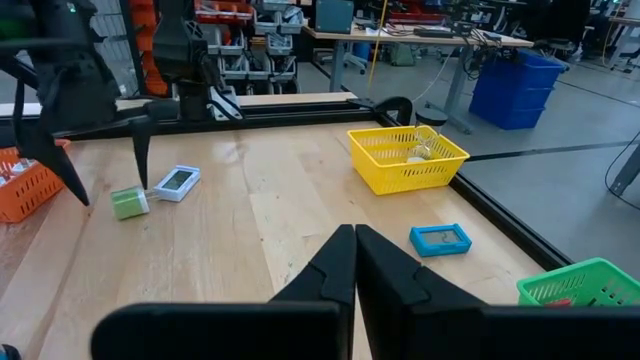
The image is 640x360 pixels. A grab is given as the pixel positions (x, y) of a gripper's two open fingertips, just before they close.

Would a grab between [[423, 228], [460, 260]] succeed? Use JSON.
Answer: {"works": true}

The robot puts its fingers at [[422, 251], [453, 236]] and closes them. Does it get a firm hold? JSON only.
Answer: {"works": false, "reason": "too_narrow"}

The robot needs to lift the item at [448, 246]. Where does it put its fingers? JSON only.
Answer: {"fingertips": [[437, 221], [465, 266]]}

